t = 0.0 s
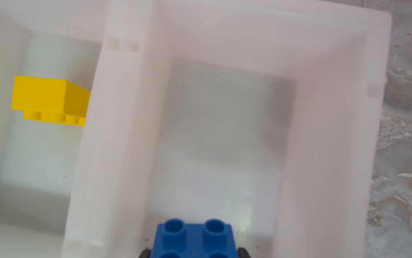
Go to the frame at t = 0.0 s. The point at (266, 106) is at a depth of 18 centimetres.
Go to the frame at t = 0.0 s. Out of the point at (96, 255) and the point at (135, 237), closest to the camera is the point at (96, 255).
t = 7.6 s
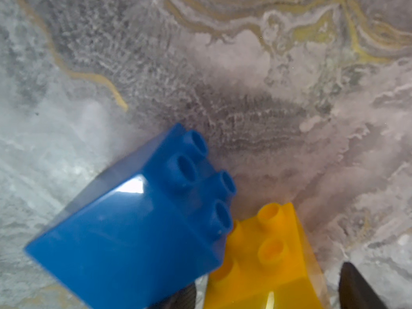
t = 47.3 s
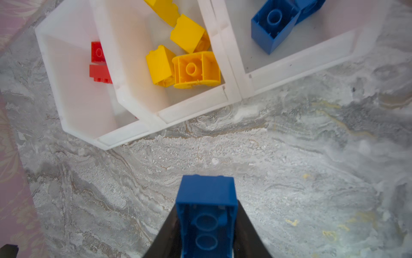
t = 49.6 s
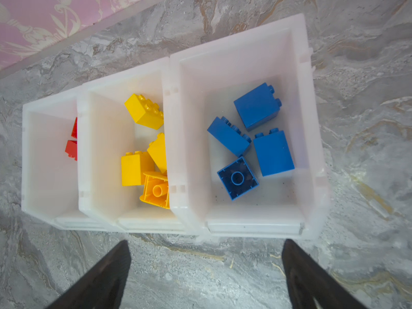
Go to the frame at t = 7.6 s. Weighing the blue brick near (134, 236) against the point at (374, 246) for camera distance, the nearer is the blue brick near (134, 236).
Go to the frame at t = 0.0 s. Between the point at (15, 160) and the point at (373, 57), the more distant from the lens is the point at (15, 160).
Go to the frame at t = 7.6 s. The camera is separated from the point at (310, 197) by 10 centimetres.
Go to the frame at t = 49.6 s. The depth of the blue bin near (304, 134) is 14 centimetres.
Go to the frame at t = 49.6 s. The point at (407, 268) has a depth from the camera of 17 centimetres.
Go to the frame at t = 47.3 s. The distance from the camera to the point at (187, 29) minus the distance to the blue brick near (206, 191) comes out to 10 centimetres.
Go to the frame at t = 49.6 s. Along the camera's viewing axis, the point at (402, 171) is 17 centimetres out.
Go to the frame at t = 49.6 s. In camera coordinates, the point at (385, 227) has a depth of 17 centimetres.
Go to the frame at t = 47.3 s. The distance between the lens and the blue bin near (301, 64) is 14 centimetres.
